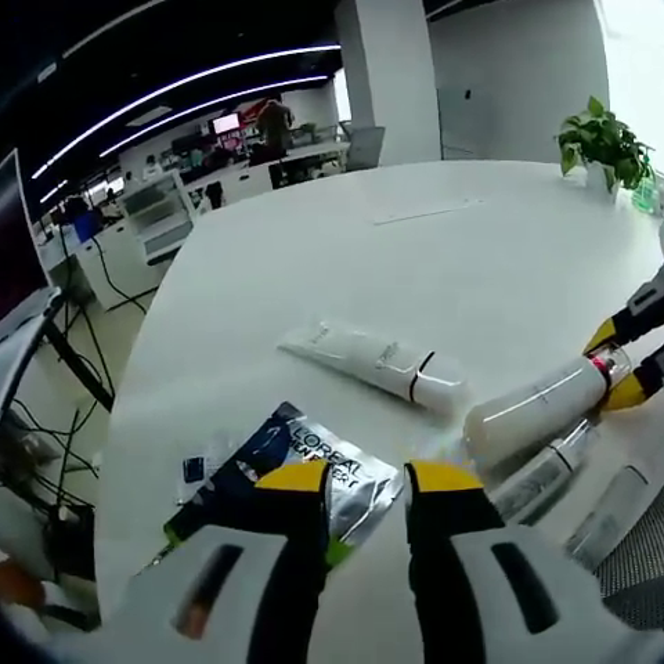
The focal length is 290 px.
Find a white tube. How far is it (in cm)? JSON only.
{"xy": [426, 379], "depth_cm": 21.0}
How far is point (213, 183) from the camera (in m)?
1.98
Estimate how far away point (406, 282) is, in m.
0.36
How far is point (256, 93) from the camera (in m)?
3.66
